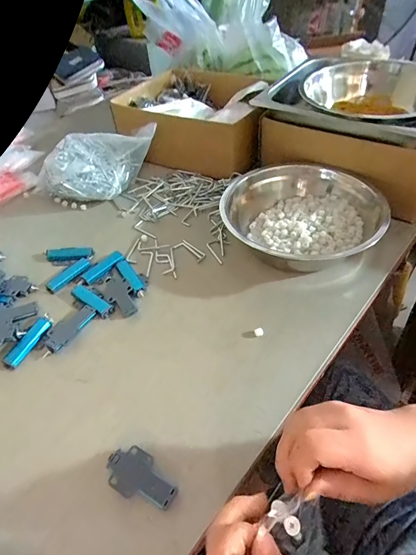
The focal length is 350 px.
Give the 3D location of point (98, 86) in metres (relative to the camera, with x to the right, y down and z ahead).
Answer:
(-0.383, -0.666, 1.208)

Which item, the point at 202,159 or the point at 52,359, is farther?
the point at 202,159

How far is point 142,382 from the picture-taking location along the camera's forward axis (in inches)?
16.73

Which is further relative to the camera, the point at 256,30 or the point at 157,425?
the point at 256,30

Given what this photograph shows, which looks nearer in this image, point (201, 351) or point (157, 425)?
point (157, 425)

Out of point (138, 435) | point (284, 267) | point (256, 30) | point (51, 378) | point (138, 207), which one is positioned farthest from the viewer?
point (256, 30)

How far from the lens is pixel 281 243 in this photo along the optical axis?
55.9cm

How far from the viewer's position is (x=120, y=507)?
0.341 meters

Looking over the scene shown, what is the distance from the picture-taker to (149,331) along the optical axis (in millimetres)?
469

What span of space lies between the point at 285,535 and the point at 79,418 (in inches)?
10.38

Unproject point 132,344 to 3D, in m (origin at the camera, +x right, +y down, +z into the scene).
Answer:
(-0.100, 0.089, 0.462)

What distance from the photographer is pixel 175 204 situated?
67.7cm

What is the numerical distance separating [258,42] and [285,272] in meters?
0.591

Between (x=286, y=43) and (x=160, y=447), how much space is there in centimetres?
87.7

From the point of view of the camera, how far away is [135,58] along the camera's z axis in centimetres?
156.5

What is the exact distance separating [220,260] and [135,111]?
405 millimetres

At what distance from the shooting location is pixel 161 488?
33.8cm

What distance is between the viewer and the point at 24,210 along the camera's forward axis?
716 mm

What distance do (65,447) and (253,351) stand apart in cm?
24.7

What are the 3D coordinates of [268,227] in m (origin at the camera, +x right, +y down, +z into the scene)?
(0.102, -0.085, 0.585)

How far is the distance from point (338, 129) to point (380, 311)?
0.874m

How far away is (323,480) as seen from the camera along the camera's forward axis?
0.802ft

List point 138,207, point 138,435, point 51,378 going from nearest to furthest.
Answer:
point 138,435, point 51,378, point 138,207
